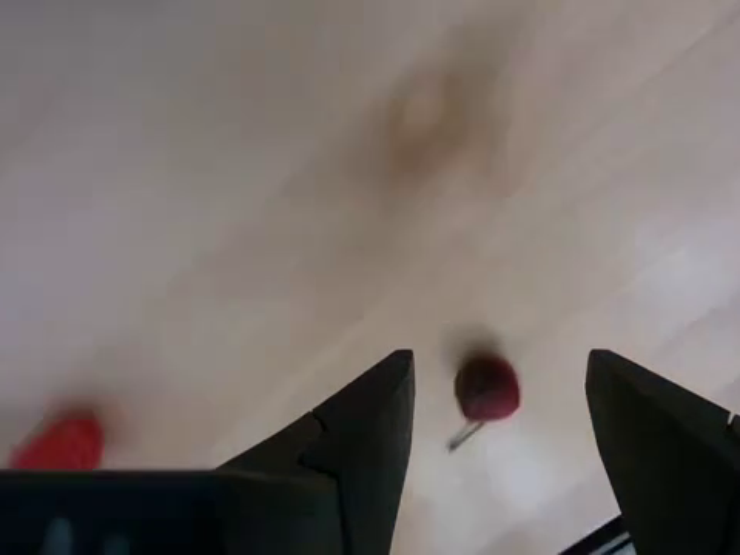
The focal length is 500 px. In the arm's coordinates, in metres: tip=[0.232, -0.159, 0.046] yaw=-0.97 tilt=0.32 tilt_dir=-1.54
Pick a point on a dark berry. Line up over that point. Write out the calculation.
Dark berry: pixel (486, 387)
Spot straight below the gripper: (425, 254)
Gap right in the image ≈ 0.017 m
Gap up in the image ≈ -0.047 m
Image right, in the arm's axes = (cos(yaw), sin(yaw)) = (cos(-0.97), sin(-0.97)) = (0.565, -0.825)
Image up, in the arm's axes = (-sin(yaw), cos(yaw)) = (0.825, 0.565)
Move = gap right × image right + gap up × image up = 0.017 × (0.565, -0.825) + (-0.047) × (0.825, 0.565) = (-0.029, -0.041) m
Target = tip + move = (0.232, -0.159) + (-0.029, -0.041) = (0.203, -0.200) m
Length of the move = √((-0.029)² + (-0.041)²) = 0.050 m
Lined up before moving (within 0.02 m)? 0.050 ≥ 0.02, so no
